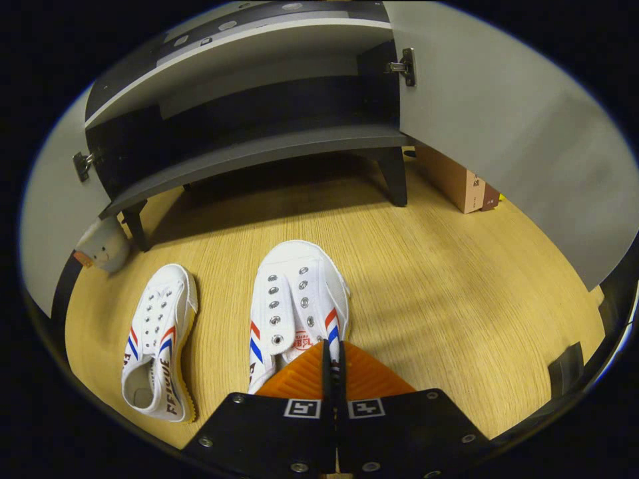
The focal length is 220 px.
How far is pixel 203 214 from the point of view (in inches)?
15.63

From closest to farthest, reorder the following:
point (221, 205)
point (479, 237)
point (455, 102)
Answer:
point (455, 102), point (479, 237), point (221, 205)

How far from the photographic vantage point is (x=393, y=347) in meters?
0.171

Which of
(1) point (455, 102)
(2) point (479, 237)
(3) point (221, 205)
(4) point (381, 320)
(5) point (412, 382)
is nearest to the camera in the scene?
(1) point (455, 102)

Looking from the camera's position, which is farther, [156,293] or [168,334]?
[156,293]

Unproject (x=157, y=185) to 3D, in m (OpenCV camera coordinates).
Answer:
(-0.216, -0.081, 0.212)

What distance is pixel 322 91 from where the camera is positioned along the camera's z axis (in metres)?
0.395

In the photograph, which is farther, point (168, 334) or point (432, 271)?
point (432, 271)

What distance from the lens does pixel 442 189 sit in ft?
1.153

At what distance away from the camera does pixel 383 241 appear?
0.280 m

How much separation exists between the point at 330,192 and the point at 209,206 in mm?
264

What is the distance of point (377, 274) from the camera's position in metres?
0.241

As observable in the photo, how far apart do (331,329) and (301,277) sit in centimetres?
6.5

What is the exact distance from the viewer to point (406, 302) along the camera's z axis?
8.15 inches

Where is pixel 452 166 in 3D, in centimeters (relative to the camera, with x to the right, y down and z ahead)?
(21.5, -13.8, 27.9)

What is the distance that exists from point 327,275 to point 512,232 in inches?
13.33

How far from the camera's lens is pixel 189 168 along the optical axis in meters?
0.226

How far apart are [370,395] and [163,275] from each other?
0.283 meters

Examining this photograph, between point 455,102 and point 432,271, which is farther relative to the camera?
point 432,271

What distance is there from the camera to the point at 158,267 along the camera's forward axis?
296 millimetres

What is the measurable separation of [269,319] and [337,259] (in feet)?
0.443

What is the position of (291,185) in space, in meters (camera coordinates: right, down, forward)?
(-0.058, -0.126, 0.426)

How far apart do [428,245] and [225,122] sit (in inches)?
21.31
